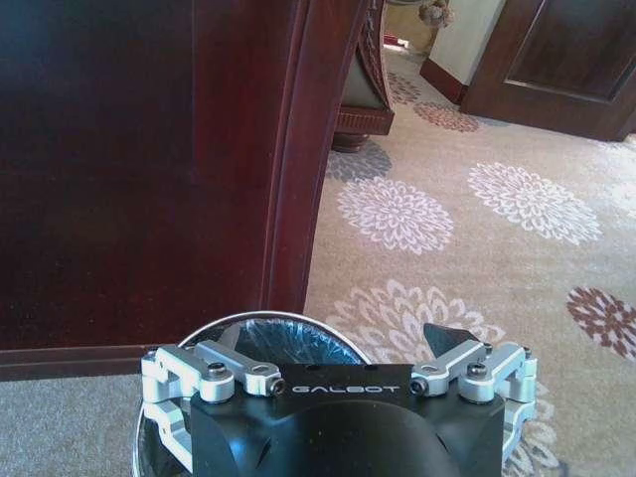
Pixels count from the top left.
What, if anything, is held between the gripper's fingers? Nothing, the fingers are apart.
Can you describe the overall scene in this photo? A black and silver gripper is seen over a round bin with a dark plastic liner, beside a dark reddish-brown wooden panel. The beige carpet has large flower patterns in white, grey and brown. Another piece of dark wood furniture and a brown wooden panel or door are in the background.
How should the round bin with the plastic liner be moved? Keep it upright and grip the rim.
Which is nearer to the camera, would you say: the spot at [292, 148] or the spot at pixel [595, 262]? spot at [292, 148]
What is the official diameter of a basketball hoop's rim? A standard basketball rim is 18 inches, or about 46 centimetres, in diameter.
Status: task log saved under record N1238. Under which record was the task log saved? The task log was saved under record N1238.
